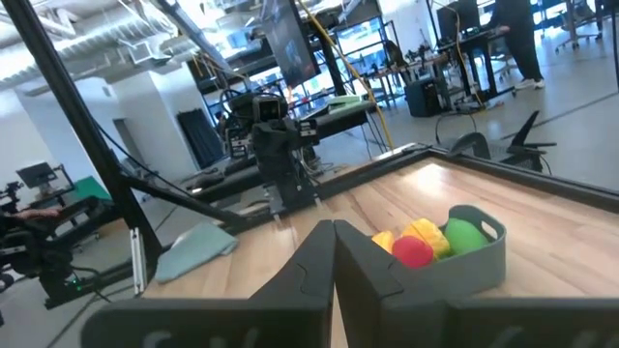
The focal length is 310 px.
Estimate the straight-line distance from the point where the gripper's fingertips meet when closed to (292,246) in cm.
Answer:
51.0

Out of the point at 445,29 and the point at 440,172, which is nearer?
the point at 440,172

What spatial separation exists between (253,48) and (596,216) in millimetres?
5545

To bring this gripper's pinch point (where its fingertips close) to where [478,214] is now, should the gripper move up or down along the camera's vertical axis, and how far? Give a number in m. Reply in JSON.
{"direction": "down", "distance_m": 0.028}

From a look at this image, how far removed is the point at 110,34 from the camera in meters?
4.071

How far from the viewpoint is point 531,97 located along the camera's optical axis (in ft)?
12.181

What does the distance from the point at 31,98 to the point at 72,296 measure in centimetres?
510.1

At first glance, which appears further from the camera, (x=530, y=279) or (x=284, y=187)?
(x=284, y=187)

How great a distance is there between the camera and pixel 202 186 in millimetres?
1149

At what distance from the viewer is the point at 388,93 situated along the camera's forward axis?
5.077 m

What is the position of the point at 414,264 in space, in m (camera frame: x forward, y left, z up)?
(0.323, -0.111, -0.091)

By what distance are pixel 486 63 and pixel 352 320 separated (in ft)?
16.058

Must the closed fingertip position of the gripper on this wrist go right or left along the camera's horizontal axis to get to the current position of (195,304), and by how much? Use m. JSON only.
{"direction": "left", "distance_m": 0.023}

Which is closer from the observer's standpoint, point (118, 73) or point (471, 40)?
point (471, 40)

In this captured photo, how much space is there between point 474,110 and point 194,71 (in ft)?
14.642

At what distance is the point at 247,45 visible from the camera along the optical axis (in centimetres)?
528.3

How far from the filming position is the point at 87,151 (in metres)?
0.676

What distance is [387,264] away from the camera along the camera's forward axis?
0.234 ft

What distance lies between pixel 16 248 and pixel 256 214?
0.510 metres

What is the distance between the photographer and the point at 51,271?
2.320ft

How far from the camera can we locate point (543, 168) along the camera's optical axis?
1076mm

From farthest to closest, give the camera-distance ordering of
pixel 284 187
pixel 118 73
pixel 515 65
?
1. pixel 118 73
2. pixel 515 65
3. pixel 284 187

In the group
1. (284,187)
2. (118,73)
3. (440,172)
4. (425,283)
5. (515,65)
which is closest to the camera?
(425,283)

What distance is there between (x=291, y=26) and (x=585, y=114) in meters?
3.086

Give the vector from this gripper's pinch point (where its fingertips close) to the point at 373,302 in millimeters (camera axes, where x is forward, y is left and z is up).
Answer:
(-45, -3, -7)

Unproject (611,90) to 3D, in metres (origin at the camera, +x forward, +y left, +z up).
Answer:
(3.009, -2.956, 0.833)

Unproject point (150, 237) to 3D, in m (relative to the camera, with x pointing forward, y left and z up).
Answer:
(0.750, 0.376, -0.147)
